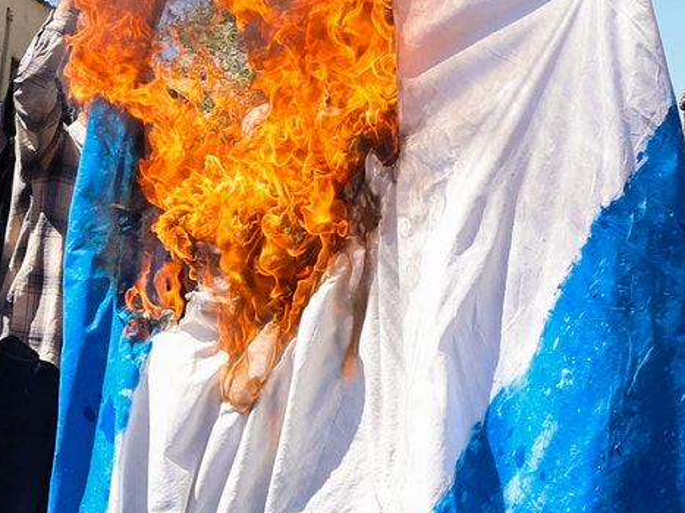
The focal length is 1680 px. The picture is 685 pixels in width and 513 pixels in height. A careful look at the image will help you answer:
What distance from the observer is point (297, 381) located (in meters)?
3.92

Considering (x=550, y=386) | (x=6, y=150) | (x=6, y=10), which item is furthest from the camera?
(x=6, y=10)

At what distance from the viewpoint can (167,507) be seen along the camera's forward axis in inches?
156

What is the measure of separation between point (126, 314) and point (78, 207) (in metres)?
0.30

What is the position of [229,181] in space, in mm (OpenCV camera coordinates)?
(-265, -177, 3953)

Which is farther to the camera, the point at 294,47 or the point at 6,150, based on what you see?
the point at 6,150

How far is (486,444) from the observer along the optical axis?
3769mm

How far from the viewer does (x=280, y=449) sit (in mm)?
3927

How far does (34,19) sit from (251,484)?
4211 centimetres

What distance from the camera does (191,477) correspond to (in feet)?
13.1

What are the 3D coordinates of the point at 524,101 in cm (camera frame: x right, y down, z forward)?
(43, -36, 397)

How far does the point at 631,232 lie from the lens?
3.83m

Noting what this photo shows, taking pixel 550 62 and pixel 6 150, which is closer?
pixel 550 62

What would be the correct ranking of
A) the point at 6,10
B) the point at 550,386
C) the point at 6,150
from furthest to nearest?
the point at 6,10 > the point at 6,150 > the point at 550,386

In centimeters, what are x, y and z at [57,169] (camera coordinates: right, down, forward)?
(-102, -31, 606)

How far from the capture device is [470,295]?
385 centimetres

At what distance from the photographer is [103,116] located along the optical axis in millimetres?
4151

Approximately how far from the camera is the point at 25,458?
6006mm

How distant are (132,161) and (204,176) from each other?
237 millimetres

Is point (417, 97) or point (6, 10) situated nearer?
point (417, 97)

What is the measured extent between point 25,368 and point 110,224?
6.60 feet

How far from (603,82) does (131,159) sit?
1.16 metres

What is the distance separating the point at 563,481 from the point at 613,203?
653 mm
